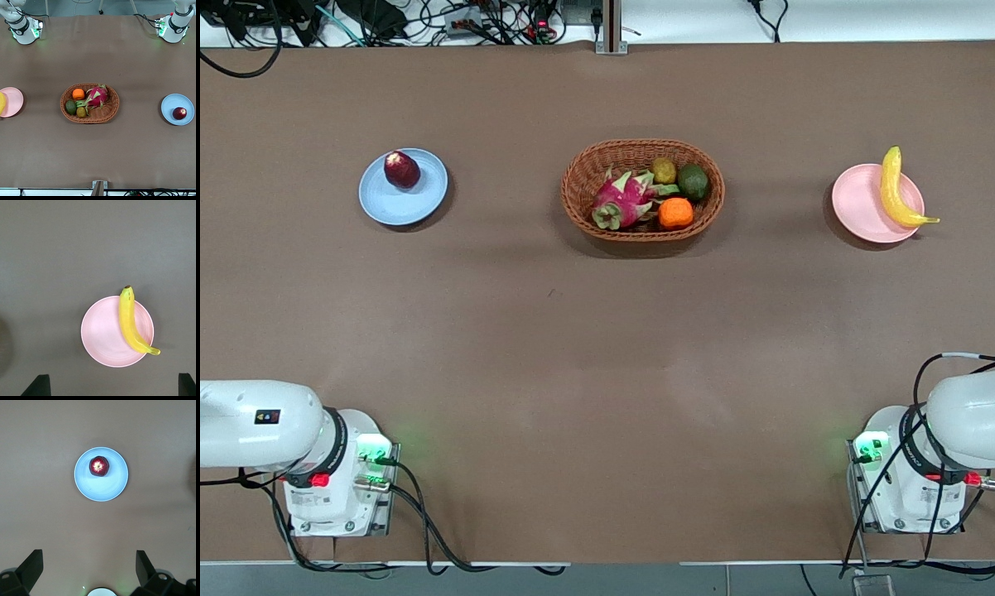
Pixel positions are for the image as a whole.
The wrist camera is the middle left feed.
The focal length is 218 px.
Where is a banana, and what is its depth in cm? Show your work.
Location: (131, 323)
Edges: (120, 295), (146, 352)
Size in pixels = √((146 − 120)² + (352 − 295)²) = 63 px
Real size ≈ 16.8 cm
Distance = focal length × real size / size in pixels = 218 × 16.8 / 63 = 58.1 cm
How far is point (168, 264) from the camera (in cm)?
59.2
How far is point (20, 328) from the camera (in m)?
0.61
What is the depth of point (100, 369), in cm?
62.3
